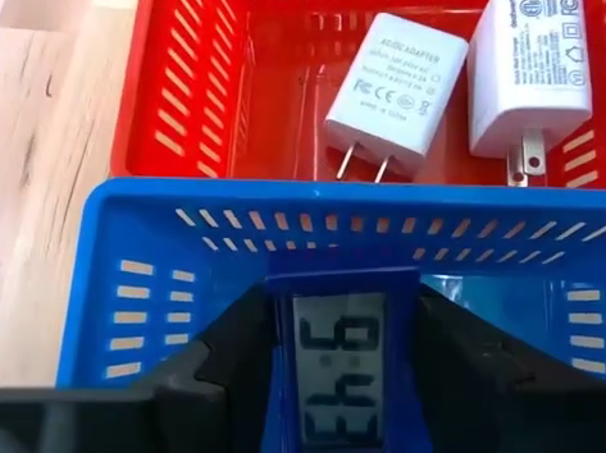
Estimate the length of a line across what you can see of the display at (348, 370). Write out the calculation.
Real span ≈ 2.0 cm
Edges: (296, 370), (382, 370)
Span in pixels = 382 - 296 = 86 px
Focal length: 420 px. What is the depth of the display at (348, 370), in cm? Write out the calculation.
Depth = focal length * real span / span in pixels = 420 * 2.0 / 86 = 9.8 cm
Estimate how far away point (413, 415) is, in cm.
9.5
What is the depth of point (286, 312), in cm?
9.5
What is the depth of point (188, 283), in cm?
14.2
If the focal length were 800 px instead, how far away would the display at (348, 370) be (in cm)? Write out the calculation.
Depth = focal length * real span / span in pixels = 800 * 2.0 / 86 = 18.6 cm
